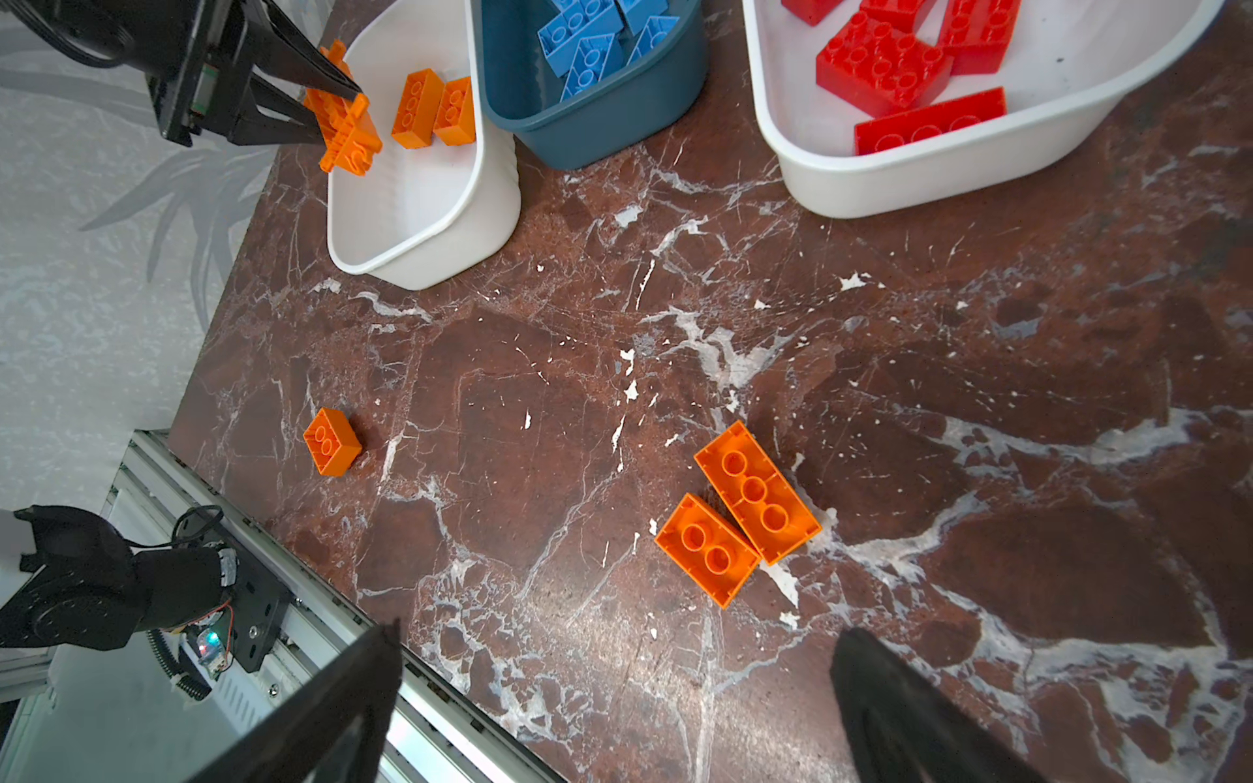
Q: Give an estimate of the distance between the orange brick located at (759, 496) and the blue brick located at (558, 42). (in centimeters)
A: 36.2 cm
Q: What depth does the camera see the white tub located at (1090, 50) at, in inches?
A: 8.5 in
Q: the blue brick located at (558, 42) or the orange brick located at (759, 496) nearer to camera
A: The orange brick
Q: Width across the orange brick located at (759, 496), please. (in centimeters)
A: 3.1 cm
